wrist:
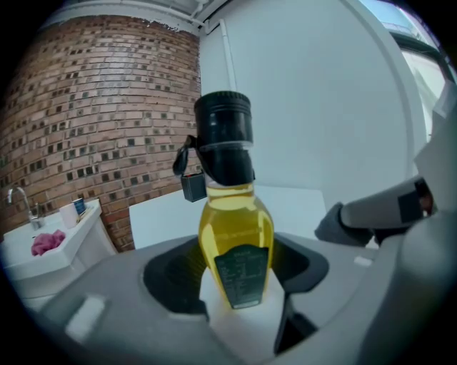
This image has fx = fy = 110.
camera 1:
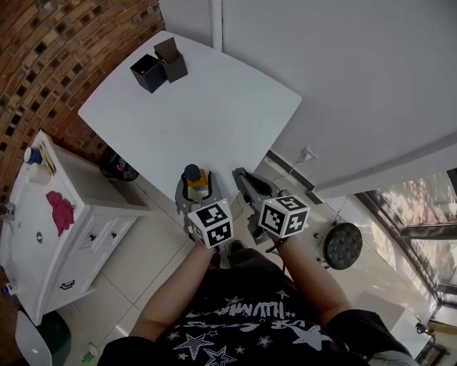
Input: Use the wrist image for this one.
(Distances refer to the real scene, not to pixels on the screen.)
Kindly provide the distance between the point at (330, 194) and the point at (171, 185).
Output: 909 mm
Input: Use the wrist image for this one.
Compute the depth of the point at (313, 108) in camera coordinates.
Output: 343 mm
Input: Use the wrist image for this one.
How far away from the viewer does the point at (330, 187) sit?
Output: 368 mm
